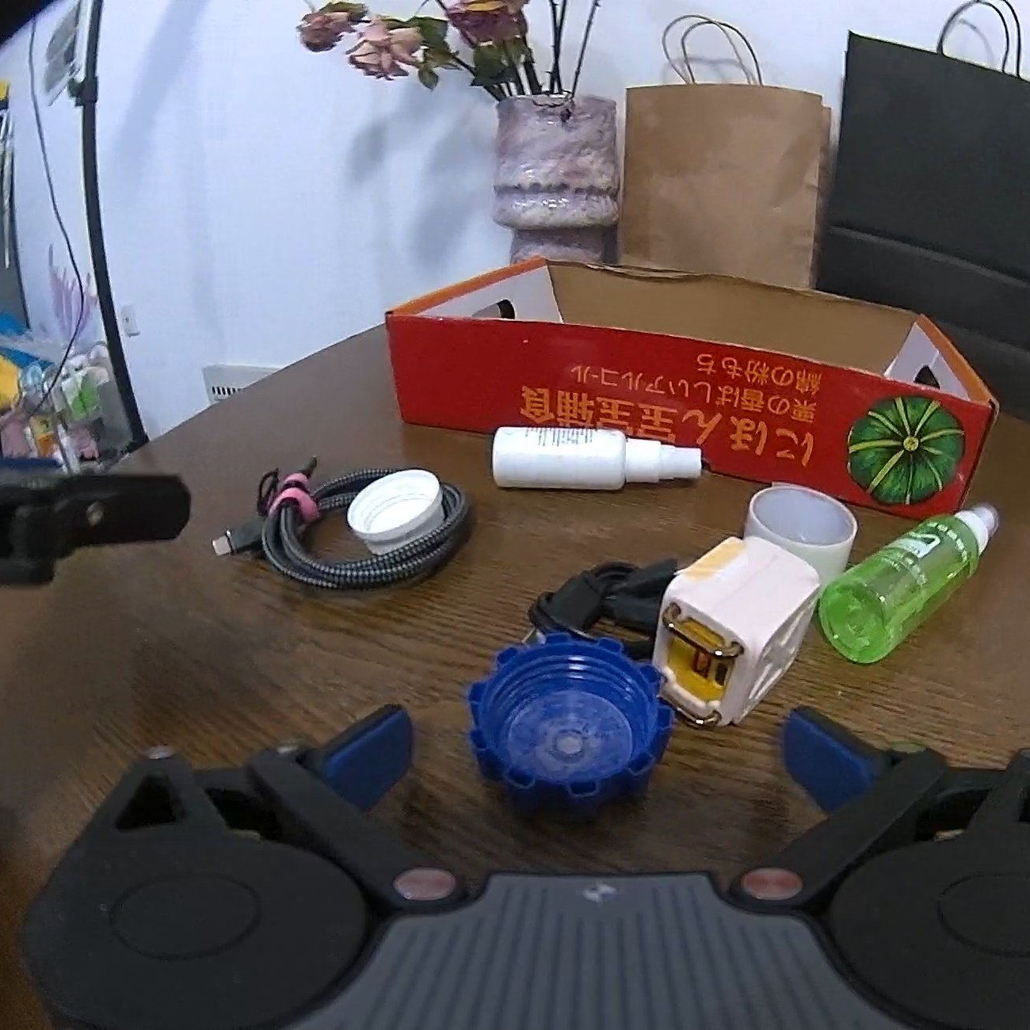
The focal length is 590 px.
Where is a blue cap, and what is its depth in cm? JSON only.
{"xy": [570, 730], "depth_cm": 15.1}
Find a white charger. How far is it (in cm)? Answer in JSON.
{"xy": [731, 635], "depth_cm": 15.2}
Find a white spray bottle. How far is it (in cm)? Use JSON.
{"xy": [585, 458], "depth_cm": 26.3}
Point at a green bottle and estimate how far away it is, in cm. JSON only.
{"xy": [906, 583], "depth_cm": 18.2}
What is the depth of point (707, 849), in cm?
14.1
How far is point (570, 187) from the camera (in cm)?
48.5
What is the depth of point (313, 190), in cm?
69.4
